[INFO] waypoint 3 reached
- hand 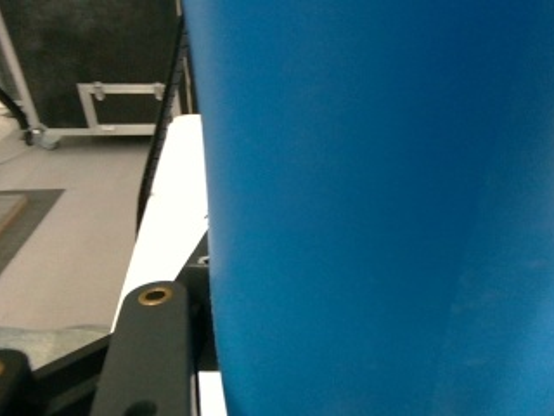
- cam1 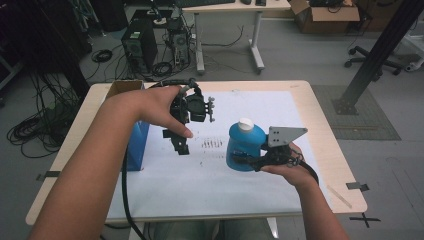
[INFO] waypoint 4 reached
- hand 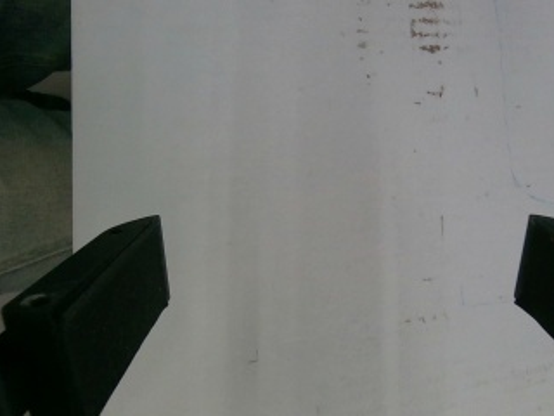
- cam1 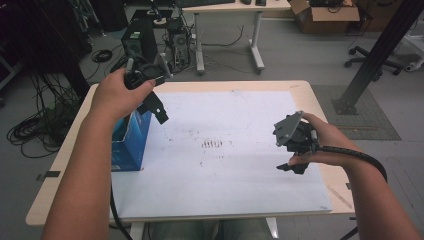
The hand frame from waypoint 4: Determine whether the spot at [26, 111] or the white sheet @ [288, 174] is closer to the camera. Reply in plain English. The nearer one is the white sheet @ [288, 174].
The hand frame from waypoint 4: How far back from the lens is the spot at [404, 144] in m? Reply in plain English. Somewhere near 0.260 meters.
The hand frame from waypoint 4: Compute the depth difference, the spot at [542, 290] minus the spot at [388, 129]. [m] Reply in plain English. Something like -0.174 meters.
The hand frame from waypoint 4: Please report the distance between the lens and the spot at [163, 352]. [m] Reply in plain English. Approximately 0.228 meters.
